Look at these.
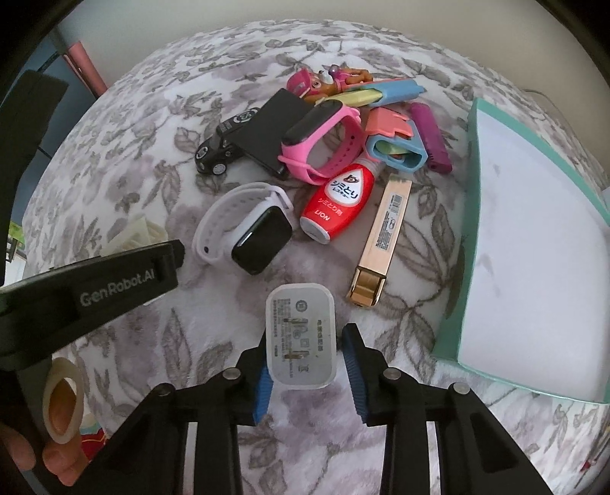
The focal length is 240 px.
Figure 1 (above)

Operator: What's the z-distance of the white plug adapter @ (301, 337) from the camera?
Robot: approx. 3.4 inches
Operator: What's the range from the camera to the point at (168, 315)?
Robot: approx. 5.4 inches
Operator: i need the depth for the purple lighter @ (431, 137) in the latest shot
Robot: approx. 5.8 inches
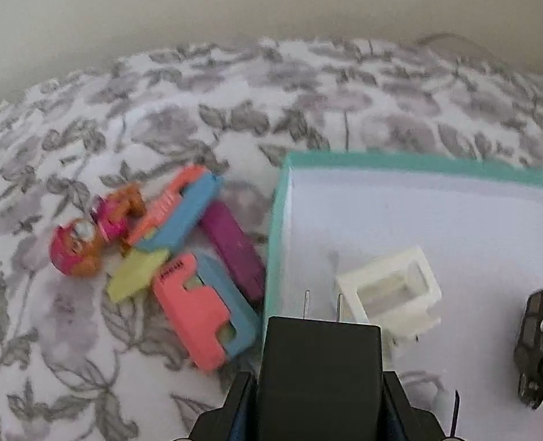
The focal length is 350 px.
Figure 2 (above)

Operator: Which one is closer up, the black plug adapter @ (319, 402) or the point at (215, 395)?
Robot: the black plug adapter @ (319, 402)
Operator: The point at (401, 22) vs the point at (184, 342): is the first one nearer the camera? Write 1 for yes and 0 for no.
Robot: 0
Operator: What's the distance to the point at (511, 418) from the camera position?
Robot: approx. 5.5 inches
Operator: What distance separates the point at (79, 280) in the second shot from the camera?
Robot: approx. 9.1 inches
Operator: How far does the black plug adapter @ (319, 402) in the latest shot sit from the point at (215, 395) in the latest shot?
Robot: approx. 4.1 inches
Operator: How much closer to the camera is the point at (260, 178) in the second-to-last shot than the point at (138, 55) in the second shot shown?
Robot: 11.4 inches
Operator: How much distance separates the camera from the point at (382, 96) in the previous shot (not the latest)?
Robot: approx. 5.3 inches
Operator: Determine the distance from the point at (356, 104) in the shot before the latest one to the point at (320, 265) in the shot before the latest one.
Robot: approx. 4.5 inches
